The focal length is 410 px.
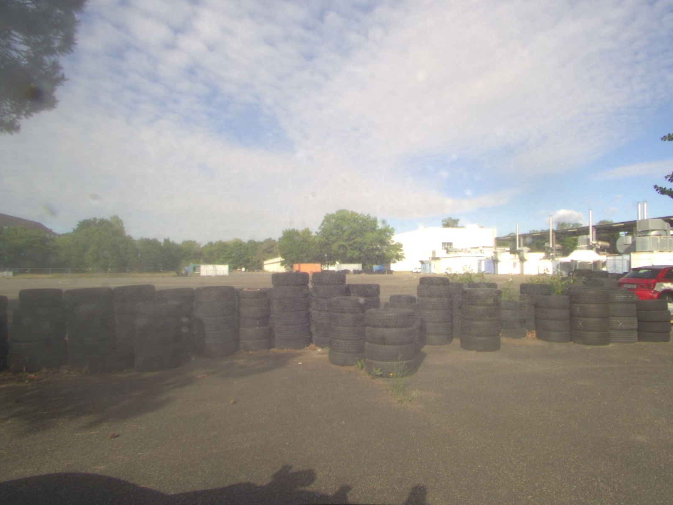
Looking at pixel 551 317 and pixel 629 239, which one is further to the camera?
pixel 629 239

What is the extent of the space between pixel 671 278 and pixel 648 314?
672cm

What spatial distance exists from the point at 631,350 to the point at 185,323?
7742mm

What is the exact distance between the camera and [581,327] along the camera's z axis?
25.7 feet

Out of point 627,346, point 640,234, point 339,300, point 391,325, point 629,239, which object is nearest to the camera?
point 391,325

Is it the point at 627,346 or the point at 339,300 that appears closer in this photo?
the point at 339,300

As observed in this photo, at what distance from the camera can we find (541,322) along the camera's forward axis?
816cm

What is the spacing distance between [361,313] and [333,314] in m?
1.31

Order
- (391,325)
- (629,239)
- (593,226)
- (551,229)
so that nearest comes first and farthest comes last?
(391,325) < (629,239) < (593,226) < (551,229)

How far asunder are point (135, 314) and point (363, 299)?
3.61 meters

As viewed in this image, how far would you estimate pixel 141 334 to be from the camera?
231 inches

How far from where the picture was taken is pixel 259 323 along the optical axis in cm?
713

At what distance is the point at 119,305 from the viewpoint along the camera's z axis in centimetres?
658

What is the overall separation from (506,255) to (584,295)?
74.9 meters

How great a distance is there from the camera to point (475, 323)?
6994 millimetres

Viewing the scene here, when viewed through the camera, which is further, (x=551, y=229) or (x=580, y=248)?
(x=551, y=229)

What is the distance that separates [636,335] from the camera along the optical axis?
7.80 m

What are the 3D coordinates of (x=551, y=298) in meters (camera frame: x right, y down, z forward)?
(4.28, 0.88, 8.09)

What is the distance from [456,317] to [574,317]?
2351 mm

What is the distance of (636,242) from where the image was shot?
4858cm

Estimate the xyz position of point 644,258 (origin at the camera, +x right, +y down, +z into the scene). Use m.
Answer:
(36.03, 0.67, 47.27)

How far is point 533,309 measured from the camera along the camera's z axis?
869 cm

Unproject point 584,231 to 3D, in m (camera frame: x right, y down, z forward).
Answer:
(39.33, -3.17, 64.56)
